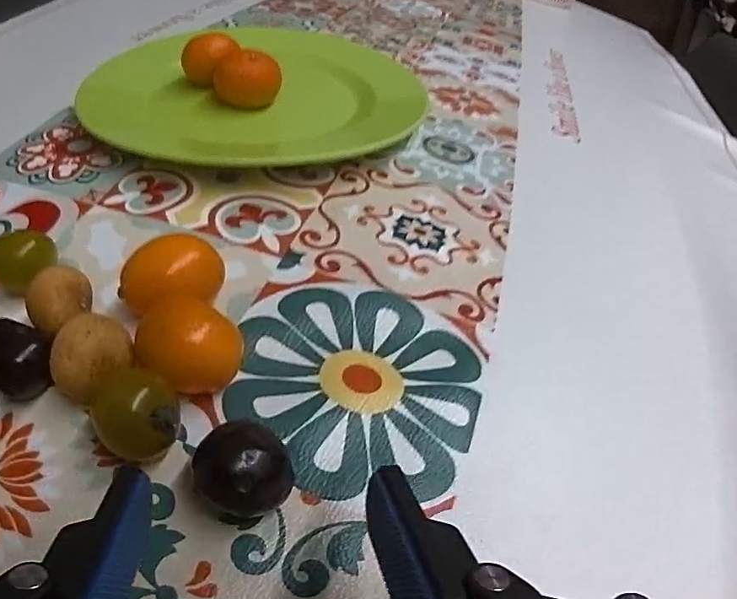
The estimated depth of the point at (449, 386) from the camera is 183 millimetres.
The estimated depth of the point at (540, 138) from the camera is 347 millimetres.
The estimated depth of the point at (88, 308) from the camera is 165 millimetres.
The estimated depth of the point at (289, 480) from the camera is 133 millimetres.
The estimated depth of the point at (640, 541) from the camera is 153 millimetres.
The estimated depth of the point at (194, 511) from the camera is 135 millimetres.
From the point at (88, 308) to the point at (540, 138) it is 312 millimetres.
